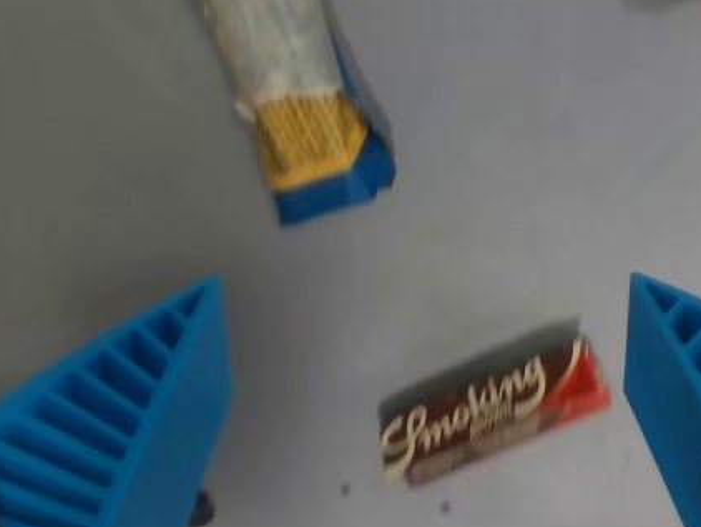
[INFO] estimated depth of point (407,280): 0.323 meters
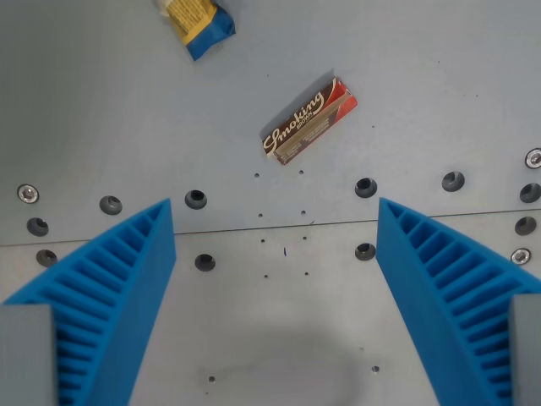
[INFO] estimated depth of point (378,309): 0.473 meters
